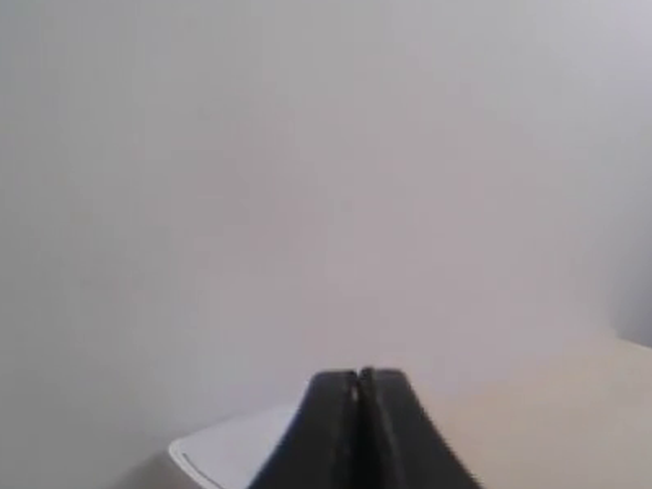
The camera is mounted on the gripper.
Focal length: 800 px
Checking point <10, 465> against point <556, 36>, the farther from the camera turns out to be point <556, 36>.
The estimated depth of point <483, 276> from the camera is 0.927m.
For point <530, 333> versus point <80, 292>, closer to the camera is point <80, 292>.
